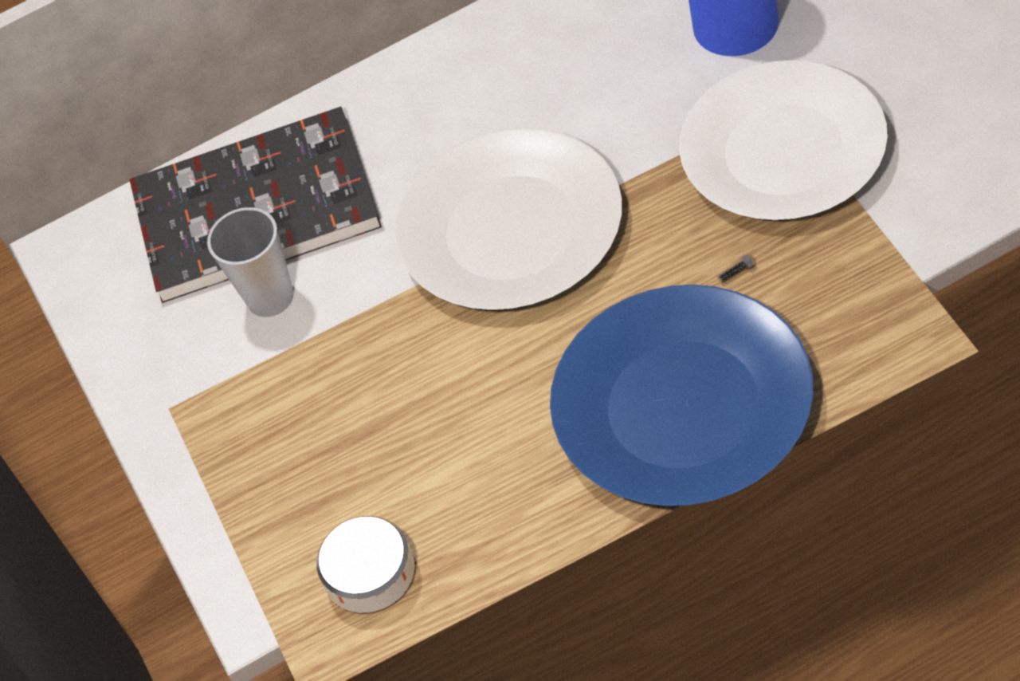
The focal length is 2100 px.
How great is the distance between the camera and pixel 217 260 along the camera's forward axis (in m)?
2.025

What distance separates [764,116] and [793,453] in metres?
0.835

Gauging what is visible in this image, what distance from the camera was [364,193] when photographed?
7.046 ft

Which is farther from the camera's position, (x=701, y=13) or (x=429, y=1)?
(x=429, y=1)

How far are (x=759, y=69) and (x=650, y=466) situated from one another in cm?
47.3

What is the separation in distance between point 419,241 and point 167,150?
0.451 metres

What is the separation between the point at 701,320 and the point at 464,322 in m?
0.235

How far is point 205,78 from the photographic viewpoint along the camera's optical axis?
7.772ft

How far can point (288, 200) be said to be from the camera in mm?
2160

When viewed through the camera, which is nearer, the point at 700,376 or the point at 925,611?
the point at 700,376

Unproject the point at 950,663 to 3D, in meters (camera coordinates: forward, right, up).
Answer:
(2.647, 0.555, -0.407)

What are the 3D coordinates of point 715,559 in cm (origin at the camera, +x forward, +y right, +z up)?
(279.1, 27.4, -29.1)

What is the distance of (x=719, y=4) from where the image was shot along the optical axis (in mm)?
2131

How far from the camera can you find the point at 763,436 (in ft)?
6.258

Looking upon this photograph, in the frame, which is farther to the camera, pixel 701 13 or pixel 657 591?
pixel 657 591

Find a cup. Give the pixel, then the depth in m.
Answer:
[253, 259], 2.015 m

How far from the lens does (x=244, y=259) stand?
209.7 cm

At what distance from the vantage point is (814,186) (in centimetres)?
206.8
